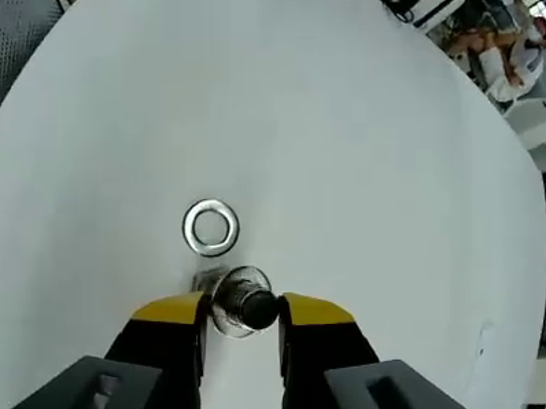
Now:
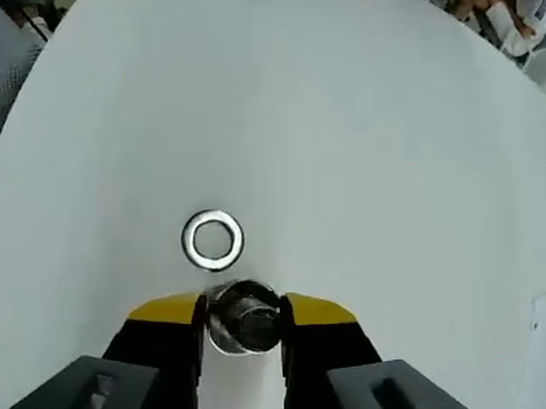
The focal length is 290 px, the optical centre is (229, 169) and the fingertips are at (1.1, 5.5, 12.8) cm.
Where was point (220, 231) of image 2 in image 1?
[218, 220]
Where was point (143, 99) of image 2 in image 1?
[159, 84]
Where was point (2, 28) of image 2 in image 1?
out of view
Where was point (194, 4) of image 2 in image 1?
[219, 1]
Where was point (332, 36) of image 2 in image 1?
[339, 57]
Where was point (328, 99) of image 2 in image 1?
[327, 114]
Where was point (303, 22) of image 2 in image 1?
[316, 39]
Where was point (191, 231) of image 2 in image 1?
[191, 217]
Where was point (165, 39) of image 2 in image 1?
[187, 29]
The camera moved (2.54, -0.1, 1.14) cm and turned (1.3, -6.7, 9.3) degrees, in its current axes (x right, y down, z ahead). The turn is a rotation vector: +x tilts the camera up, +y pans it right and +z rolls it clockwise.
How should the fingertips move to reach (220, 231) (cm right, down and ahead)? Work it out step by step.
Same point in image 1: (218, 220)
Lens distortion: small
With the camera's turn undone = (218, 220) rotated by (-1.3, 6.7, -9.3) degrees = (261, 225)
Parallax in x = 261 − 220 = 41 px
Pixels from centre = 261 − 229 = 32 px
Depth = (focal length × move right − pixels from centre × move ahead) / parallax = (290 × 2.54 − 32 × 1.14) / 41 = (736.6 − 36.48) / 41 = 700.12 / 41 = 17.1 cm
Right of the camera = (x − centre x) × depth / focal length = (220 − 229) × 17.1 / 290 = -0.5 cm
Down from the camera = (y − centre y) × depth / focal length = (231 − 169) × 17.1 / 290 = 3.7 cm
Offset = (right, down, depth) − fingertips = (-0.5, 3.7, 17.1) − (1.1, 5.5, 12.8) = (-1.6, -1.8, 4.3) cm
If I closed now, would that point be between the fingertips? no
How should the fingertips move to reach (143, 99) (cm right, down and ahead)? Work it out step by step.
Same point in image 1: (159, 84)
Lens distortion: small
With the camera's turn undone = (159, 84) rotated by (-1.3, 6.7, -9.3) degrees = (182, 102)
Parallax in x = 182 − 143 = 39 px
Pixels from centre = 182 − 229 = -47 px
Depth = (focal length × move right − pixels from centre × move ahead) / parallax = (290 × 2.54 − (-47) × 1.14) / 39 = (736.6 − (-53.58)) / 39 = 790.18 / 39 = 20.3 cm
Right of the camera ≈ -6.4 cm
Down from the camera ≈ -5.2 cm
Offset = (right, down, depth) − fingertips = (-6.4, -5.2, 20.3) − (1.1, 5.5, 12.8) = (-7.5, -10.7, 7.5) cm
If I closed now, would that point be between the fingertips? no
